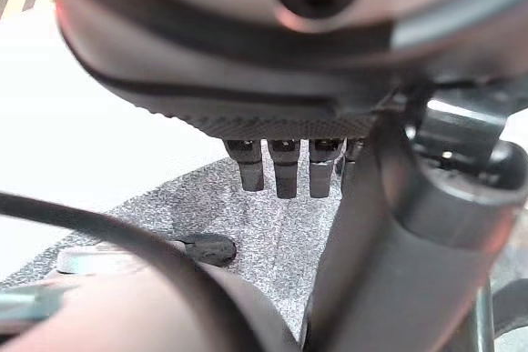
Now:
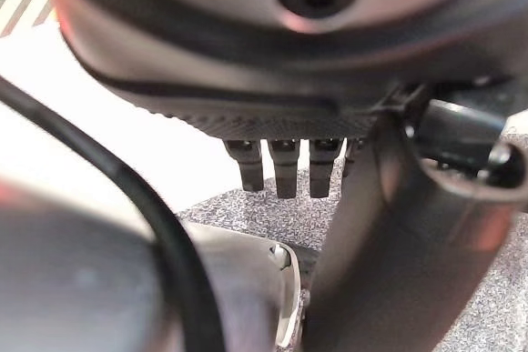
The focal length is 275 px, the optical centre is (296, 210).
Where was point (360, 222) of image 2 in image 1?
on the gripper
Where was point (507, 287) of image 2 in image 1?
hidden
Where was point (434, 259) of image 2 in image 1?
on the gripper
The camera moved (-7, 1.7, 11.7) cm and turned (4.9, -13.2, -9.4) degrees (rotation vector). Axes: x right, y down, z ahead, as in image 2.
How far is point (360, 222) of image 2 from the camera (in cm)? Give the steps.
In image 1: it moves with the camera, so can't triangulate
Depth ~ 6.4 cm
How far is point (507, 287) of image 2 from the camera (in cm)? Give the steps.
In image 1: hidden, so can't triangulate
Depth ~ 51.4 cm
